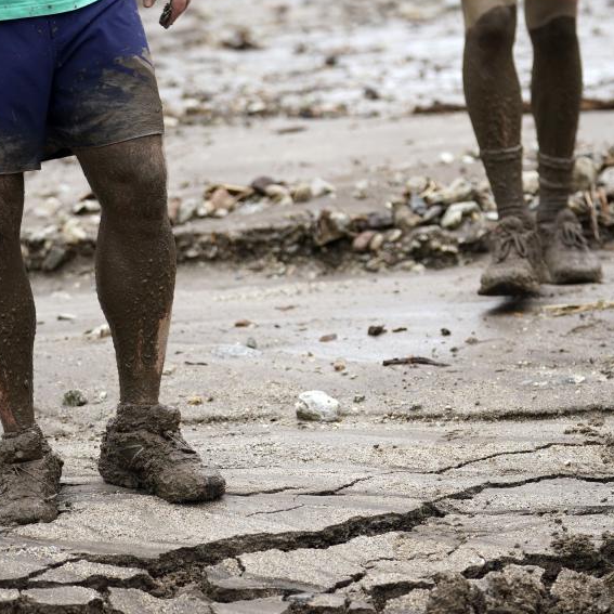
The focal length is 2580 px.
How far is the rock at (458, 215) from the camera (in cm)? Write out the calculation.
Edges: (441, 226), (473, 200)
Actual span ≈ 15.5 cm
Span in pixels = √((473 - 441)² + (226 - 200)²) = 41 px
Depth = focal length × actual span / span in pixels = 2580 × 15.5 / 41 = 975.4 cm
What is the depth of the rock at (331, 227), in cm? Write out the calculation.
Edges: (311, 227), (351, 227)
Actual span ≈ 15.1 cm
Span in pixels = 351 - 311 = 40 px
Depth = focal length × actual span / span in pixels = 2580 × 15.1 / 40 = 974.0 cm
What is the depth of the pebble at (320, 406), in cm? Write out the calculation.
Edges: (294, 406), (341, 406)
Actual span ≈ 12.2 cm
Span in pixels = 341 - 294 = 47 px
Depth = focal length × actual span / span in pixels = 2580 × 12.2 / 47 = 669.7 cm
